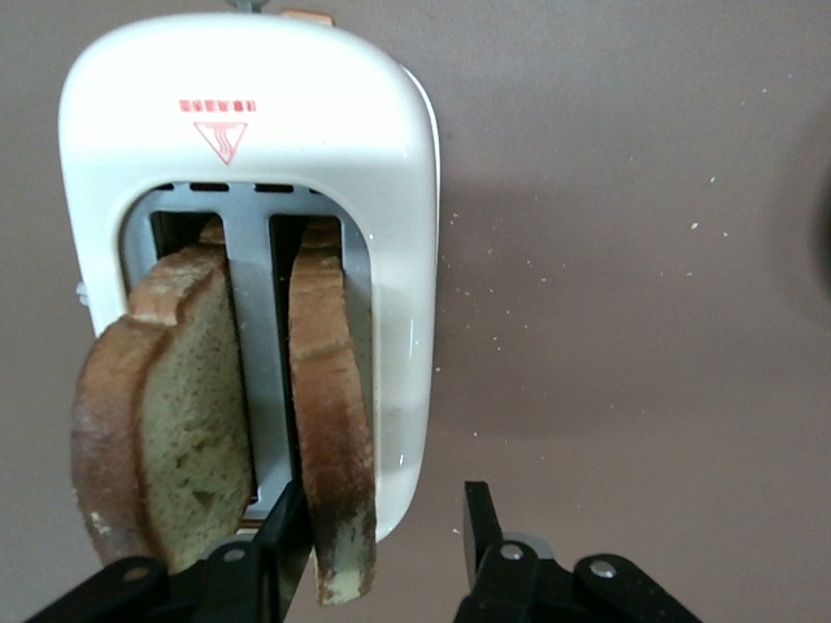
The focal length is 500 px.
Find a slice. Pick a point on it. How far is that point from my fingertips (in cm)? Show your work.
Where the fingertips would meet: pixel (388, 507), depth ≈ 16.4 cm
Slice: pixel (333, 427), depth ≈ 13.8 cm
Ahead = object depth - fingertip depth = 13.8 - 16.4 = -2.6 cm
Right of the fingertips ≈ -1.3 cm
Down from the fingertips ≈ -3.2 cm
Straight-line distance = √(ahead² + right² + down²) = √((-2.6)² + (-1.3)² + (-3.2)²) = 4.3 cm
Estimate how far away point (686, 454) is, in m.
0.40
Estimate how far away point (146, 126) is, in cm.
15.7
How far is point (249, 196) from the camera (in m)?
0.17
